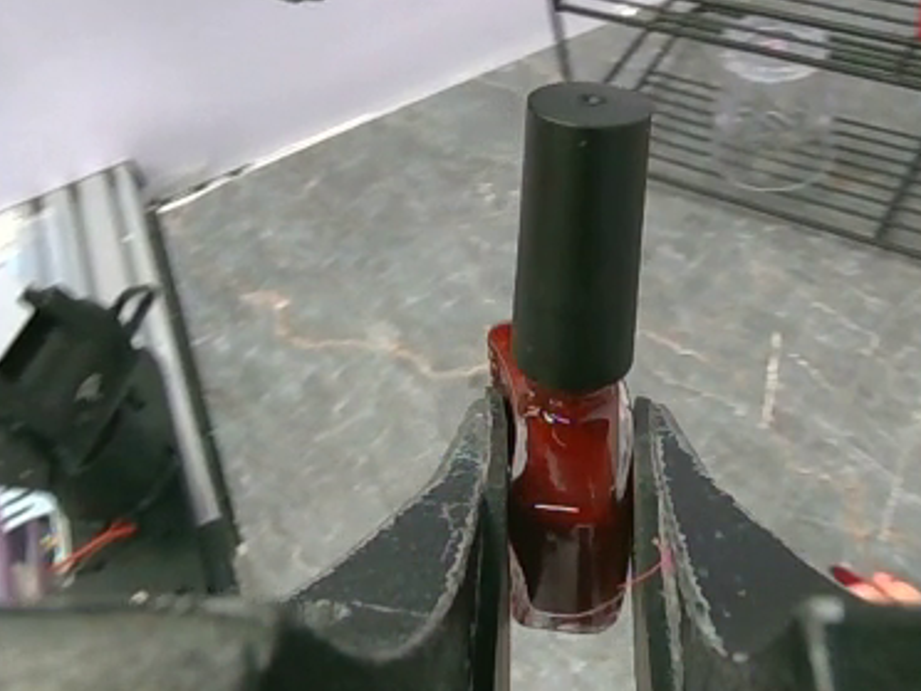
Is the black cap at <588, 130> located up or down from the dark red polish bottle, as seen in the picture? up
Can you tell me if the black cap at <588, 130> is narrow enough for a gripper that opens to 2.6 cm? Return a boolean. true
